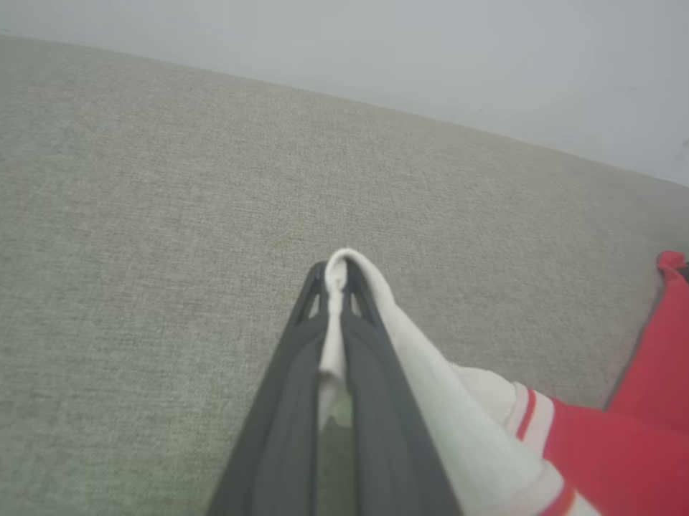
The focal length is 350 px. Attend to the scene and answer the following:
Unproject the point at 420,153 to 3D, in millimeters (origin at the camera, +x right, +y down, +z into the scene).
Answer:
(64, -89, 296)

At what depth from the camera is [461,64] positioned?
0.495m

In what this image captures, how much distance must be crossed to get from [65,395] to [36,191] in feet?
0.368

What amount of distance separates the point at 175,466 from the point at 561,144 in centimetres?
71.0

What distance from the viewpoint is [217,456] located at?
0.121 meters

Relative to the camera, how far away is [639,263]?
26.7 centimetres

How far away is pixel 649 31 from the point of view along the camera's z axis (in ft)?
1.550

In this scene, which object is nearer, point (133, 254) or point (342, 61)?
point (133, 254)

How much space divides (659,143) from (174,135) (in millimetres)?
805

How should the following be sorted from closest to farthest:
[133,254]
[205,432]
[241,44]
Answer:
[205,432] → [133,254] → [241,44]

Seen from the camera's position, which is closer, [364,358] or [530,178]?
[364,358]

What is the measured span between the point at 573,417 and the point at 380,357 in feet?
0.459

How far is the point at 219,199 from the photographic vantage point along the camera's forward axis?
198 millimetres

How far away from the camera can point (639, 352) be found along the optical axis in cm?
19.8

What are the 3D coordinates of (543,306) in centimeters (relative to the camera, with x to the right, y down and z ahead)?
(11.7, 2.9, 20.5)

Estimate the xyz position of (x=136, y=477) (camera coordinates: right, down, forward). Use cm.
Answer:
(-6.7, 7.1, 11.3)

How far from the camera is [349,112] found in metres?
0.319

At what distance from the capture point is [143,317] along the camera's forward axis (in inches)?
5.68

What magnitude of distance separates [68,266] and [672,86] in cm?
81.3

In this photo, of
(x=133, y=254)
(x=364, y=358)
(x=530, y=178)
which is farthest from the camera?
(x=530, y=178)

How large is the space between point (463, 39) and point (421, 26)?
0.206 ft

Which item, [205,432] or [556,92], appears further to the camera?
[556,92]

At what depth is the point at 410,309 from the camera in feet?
0.590
